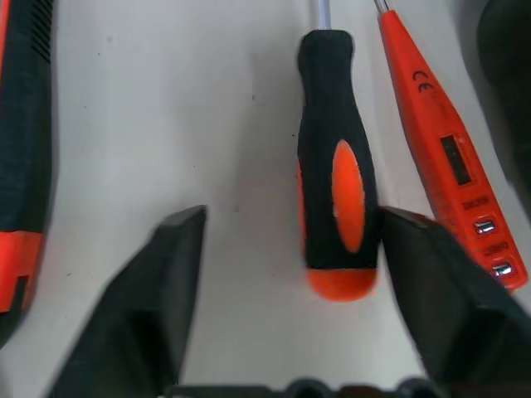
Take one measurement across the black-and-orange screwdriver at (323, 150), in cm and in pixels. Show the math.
Actual span ≈ 2.0 cm
Endpoints: (298, 152), (368, 148)
Apparent span = √((368 - 298)² + (152 - 148)²) = 70 px
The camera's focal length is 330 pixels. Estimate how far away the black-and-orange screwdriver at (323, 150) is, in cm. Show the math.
Distance from the camera = focal length × actual span / apparent span = 330 × 2.0 / 70 = 9.4 cm
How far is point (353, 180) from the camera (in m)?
0.09
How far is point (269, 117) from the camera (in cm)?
11.8
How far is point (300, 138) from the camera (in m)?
0.10
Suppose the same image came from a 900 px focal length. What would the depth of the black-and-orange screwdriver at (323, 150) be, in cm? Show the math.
Distance from the camera = focal length × actual span / apparent span = 900 × 2.0 / 70 = 25.7 cm
